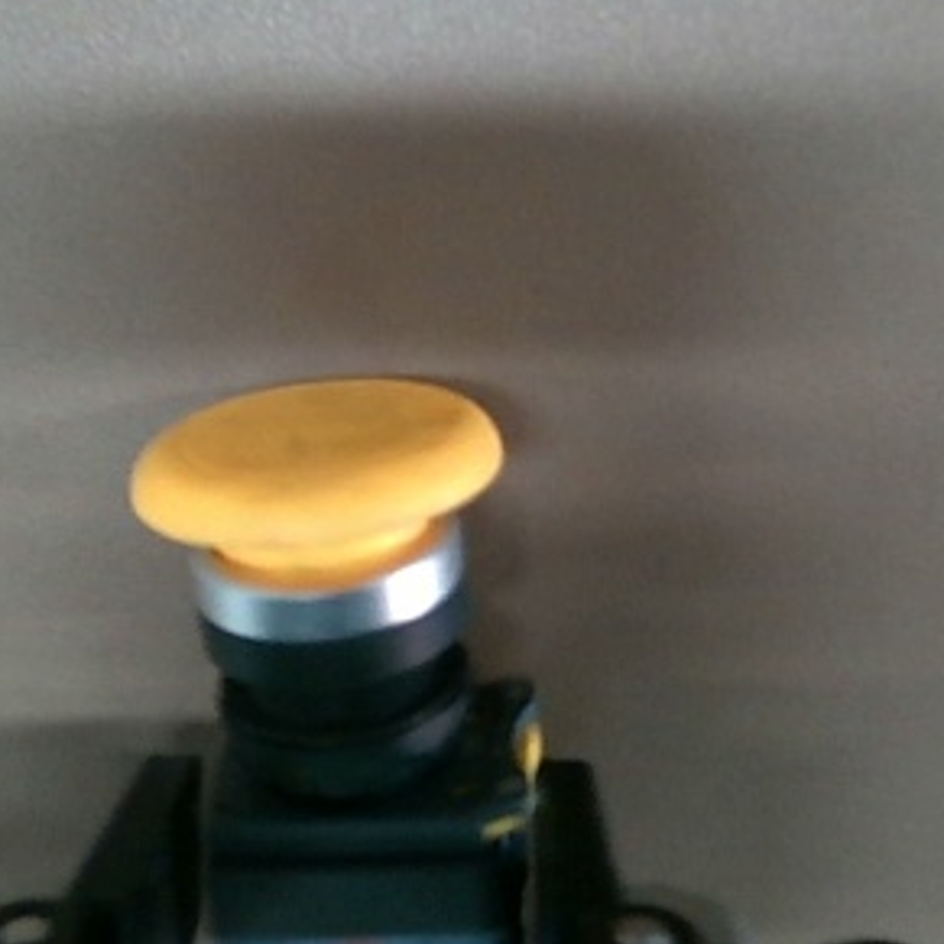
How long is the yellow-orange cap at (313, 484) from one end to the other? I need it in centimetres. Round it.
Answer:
Roughly 4 centimetres at its longest.
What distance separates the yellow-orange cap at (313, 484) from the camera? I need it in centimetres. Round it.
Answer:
12 centimetres, roughly.
